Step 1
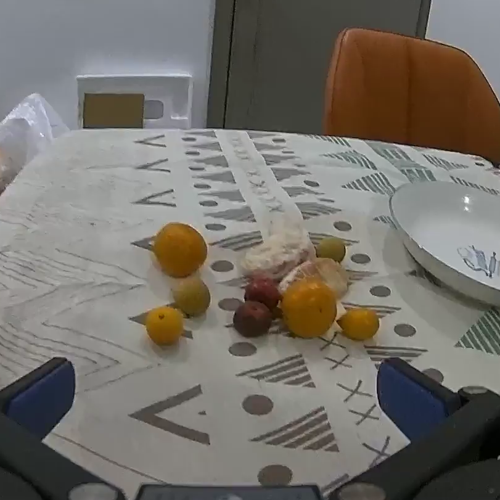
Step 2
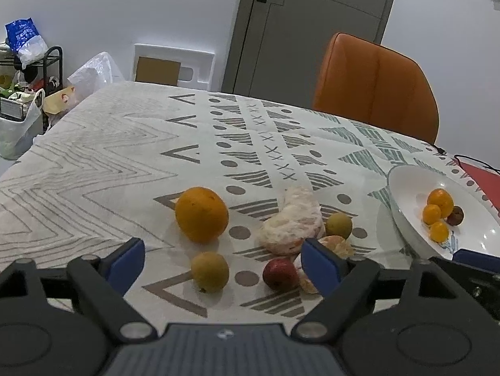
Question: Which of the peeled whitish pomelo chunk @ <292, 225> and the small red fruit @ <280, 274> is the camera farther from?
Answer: the peeled whitish pomelo chunk

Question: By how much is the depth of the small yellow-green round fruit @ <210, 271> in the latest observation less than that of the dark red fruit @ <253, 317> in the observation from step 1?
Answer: 4.5 in

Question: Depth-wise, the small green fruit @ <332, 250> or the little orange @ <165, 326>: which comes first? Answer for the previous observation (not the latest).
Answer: the little orange

